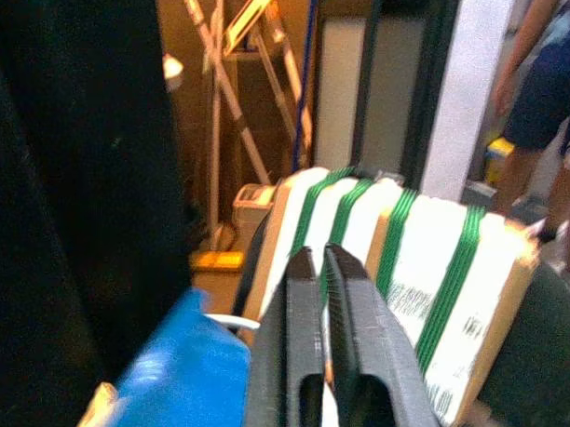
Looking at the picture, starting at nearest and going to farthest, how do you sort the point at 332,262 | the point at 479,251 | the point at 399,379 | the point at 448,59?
the point at 399,379 < the point at 332,262 < the point at 479,251 < the point at 448,59

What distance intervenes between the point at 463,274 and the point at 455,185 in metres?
0.79

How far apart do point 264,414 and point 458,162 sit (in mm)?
1050

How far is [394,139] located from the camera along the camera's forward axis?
0.91 m

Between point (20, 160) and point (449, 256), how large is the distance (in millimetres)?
386

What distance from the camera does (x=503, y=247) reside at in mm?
296

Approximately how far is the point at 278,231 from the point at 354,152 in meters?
0.48

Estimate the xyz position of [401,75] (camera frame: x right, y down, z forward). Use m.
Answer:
(0.265, -0.314, 0.850)

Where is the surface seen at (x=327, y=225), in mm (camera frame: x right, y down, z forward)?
(42, 11, 375)

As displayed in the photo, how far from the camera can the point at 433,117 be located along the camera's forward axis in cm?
87.5

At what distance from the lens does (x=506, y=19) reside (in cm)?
88.5

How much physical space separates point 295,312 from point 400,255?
277mm

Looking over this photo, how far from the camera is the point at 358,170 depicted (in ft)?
1.37

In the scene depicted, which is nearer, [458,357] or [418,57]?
[458,357]

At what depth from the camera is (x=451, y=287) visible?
31.6 cm

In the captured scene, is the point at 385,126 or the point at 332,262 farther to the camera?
the point at 385,126

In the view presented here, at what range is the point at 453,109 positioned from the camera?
91.3cm

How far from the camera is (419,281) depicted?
0.33 m

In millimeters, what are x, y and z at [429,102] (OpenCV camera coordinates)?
(339, -260, 878)

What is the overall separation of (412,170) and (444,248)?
0.63 meters

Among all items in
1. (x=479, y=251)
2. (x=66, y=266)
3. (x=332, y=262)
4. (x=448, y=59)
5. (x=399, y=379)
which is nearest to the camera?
(x=399, y=379)

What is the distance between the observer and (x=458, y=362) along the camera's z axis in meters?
0.32

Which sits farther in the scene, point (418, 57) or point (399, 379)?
point (418, 57)
